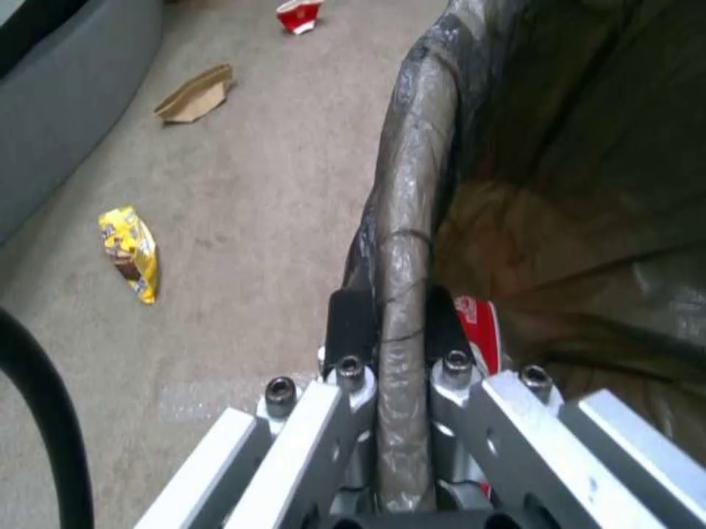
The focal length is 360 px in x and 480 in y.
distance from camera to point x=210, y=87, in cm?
95.6 cm, roughly.
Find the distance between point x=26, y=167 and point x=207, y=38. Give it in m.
Somewhere around 0.657 m.
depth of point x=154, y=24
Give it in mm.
Approximately 1082 mm.
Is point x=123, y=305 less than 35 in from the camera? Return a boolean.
true
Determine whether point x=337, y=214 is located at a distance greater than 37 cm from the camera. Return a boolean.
true
